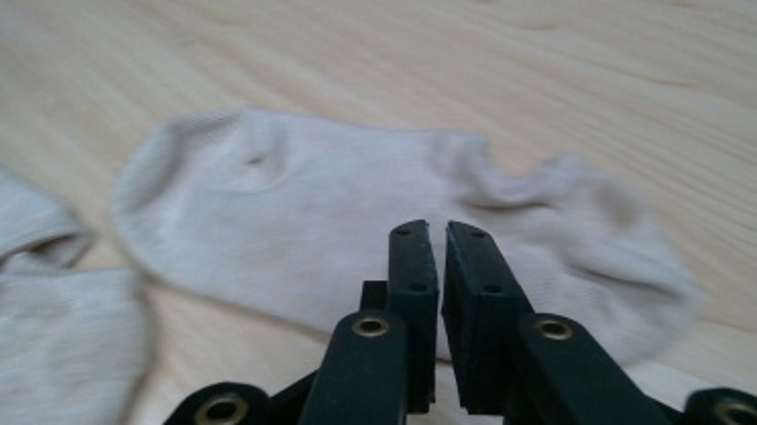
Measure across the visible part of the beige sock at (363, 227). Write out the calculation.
Actual span ~ 18.9 cm
Opposite edges: (114, 200), (679, 262)
Span in the image = sqrt((679 - 114)**2 + (262 - 200)**2) = 568 px
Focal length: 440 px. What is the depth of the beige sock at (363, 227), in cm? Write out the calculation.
Depth = focal length * actual span / span in the image = 440 * 18.9 / 568 = 14.6 cm
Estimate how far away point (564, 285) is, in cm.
13.7
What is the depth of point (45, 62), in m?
0.185
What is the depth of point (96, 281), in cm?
12.3
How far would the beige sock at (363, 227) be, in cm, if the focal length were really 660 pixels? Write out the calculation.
Depth = focal length * actual span / span in the image = 660 * 18.9 / 568 = 22.0 cm
